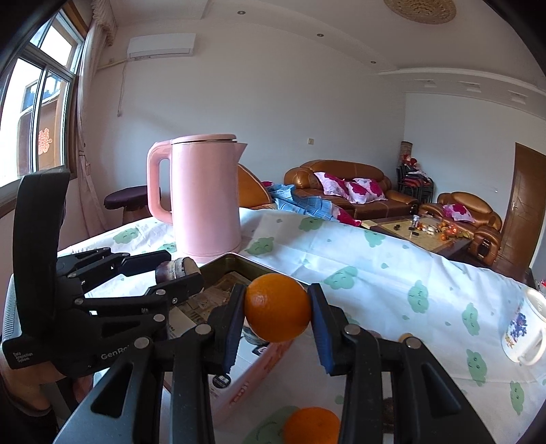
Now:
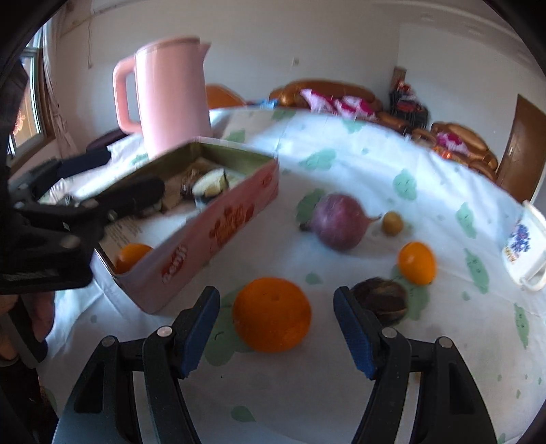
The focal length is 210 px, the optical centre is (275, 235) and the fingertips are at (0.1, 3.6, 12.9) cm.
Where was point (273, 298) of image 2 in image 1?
[317, 425]
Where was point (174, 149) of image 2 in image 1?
[211, 262]
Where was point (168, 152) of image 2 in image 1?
[206, 264]
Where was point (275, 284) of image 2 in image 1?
[317, 413]
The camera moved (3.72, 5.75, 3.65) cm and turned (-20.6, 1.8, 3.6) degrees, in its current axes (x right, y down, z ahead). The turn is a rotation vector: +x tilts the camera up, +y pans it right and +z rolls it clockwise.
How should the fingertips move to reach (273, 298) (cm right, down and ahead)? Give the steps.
In image 1: (317, 425)
Lens distortion: too large to triangulate
Depth by eye: about 10.1 cm
Right of the camera = (x - centre x) * depth / focal length = (273 - 275) * 10.1 / 210 = -0.1 cm
Down from the camera = (y - centre y) * depth / focal length = (298 - 235) * 10.1 / 210 = 3.0 cm
Offset = (right, down, depth) - fingertips = (-0.1, 3.0, 10.1) - (0.1, 3.6, 12.9) = (-0.2, -0.6, -2.8) cm
If I closed now, would that point be between the fingertips? maybe
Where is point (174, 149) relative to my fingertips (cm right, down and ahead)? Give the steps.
In image 1: (211, 262)
Lens distortion: too large to triangulate
Depth by eye: about 24.5 cm
Right of the camera: about -13.7 cm
Down from the camera: about -11.6 cm
Offset = (right, down, depth) - fingertips = (-13.7, -11.6, 24.5) - (0.1, 3.6, 12.9) = (-13.8, -15.2, 11.6) cm
If I closed now, would that point be between the fingertips? no
